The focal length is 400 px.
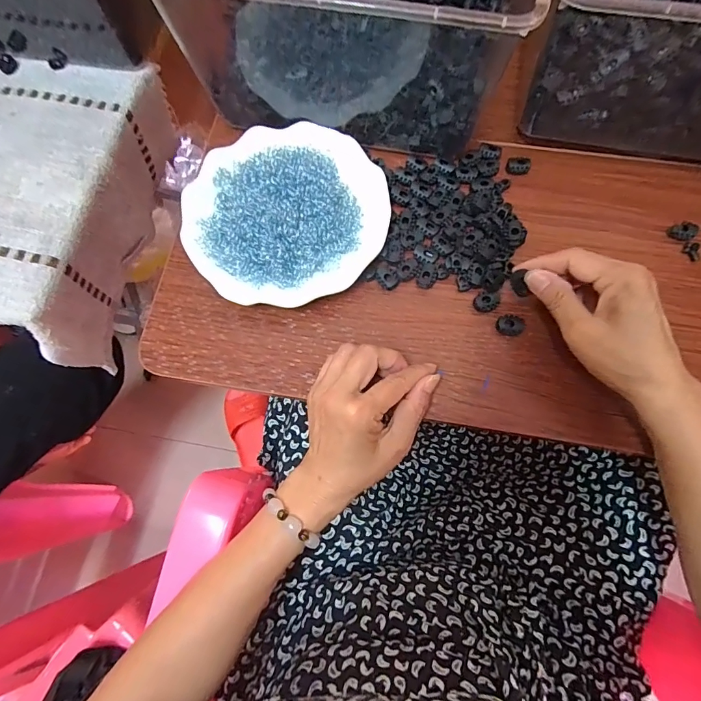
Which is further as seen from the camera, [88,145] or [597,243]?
[88,145]

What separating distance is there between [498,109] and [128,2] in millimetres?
419

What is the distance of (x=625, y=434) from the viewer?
1.060 feet

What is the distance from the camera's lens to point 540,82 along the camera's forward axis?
343mm

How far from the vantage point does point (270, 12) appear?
0.406 m

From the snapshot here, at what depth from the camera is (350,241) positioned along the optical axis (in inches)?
14.09

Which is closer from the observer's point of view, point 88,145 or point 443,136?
point 443,136

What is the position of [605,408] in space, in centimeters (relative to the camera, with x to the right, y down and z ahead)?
(20.8, 4.7, 32.8)

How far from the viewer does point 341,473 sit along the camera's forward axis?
0.991 ft

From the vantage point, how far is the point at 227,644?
11.37 inches

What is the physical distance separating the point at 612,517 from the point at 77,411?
0.636 meters

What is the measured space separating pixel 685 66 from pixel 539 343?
0.246 metres

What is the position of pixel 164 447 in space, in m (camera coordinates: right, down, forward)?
(-0.387, 0.200, 0.836)

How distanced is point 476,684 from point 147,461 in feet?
2.448

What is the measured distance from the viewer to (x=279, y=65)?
16.09 inches

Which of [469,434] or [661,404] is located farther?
[469,434]

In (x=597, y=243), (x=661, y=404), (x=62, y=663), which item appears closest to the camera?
(x=661, y=404)

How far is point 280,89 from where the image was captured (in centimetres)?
40.6

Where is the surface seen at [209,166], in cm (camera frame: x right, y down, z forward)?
(-13.2, -17.2, 37.6)

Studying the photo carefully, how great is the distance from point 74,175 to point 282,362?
1.068ft

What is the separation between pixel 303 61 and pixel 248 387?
33.8 centimetres

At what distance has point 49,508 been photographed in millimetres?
627

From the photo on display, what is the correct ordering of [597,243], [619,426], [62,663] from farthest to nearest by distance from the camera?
[62,663] → [597,243] → [619,426]
